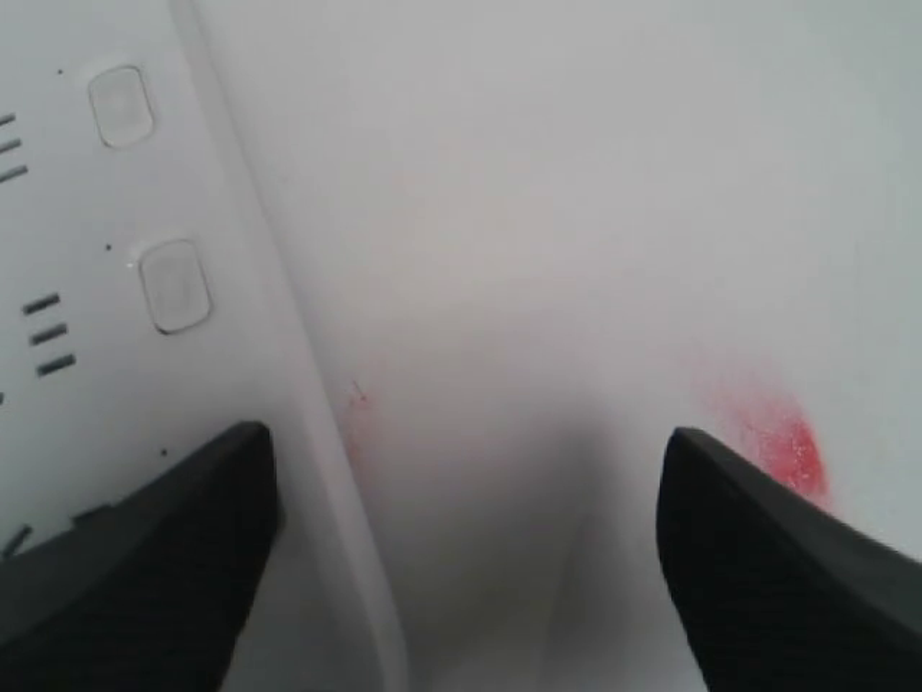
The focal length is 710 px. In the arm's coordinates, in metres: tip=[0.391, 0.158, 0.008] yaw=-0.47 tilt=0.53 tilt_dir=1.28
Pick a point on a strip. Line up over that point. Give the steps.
Strip: pixel (85, 376)
Spot straight below the gripper: (477, 500)
Gap right in the picture ≈ -0.067 m
Gap up in the picture ≈ 0.022 m
Picture right, in the arm's axes = (cos(yaw), sin(yaw)) = (cos(-0.47), sin(-0.47)) = (0.892, -0.453)
Picture up, in the arm's axes = (-sin(yaw), cos(yaw)) = (0.453, 0.892)
Move = gap right × picture right + gap up × picture up = -0.067 × (0.892, -0.453) + 0.022 × (0.453, 0.892) = (-0.050, 0.050) m
Target = tip + move = (0.391, 0.158) + (-0.050, 0.050) = (0.341, 0.208) m
Distance to move = √((-0.050)² + 0.050²) = 0.071 m
Already lined up (within 0.02 m)? 0.071 ≥ 0.02, so no
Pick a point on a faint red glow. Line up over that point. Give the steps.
Faint red glow: pixel (781, 440)
Spot straight below the gripper: (477, 500)
Gap right in the picture ≈ 0.061 m
Gap up in the picture ≈ 0.013 m
Picture right, in the arm's axes = (cos(yaw), sin(yaw)) = (cos(-0.47), sin(-0.47)) = (0.892, -0.453)
Picture up, in the arm's axes = (-sin(yaw), cos(yaw)) = (0.453, 0.892)
Move = gap right × picture right + gap up × picture up = 0.061 × (0.892, -0.453) + 0.013 × (0.453, 0.892) = (0.060, -0.016) m
Target = tip + move = (0.391, 0.158) + (0.060, -0.016) = (0.451, 0.142) m
Distance to move = √(0.060² + (-0.016)²) = 0.062 m
Already lined up (within 0.02 m)? 0.062 ≥ 0.02, so no
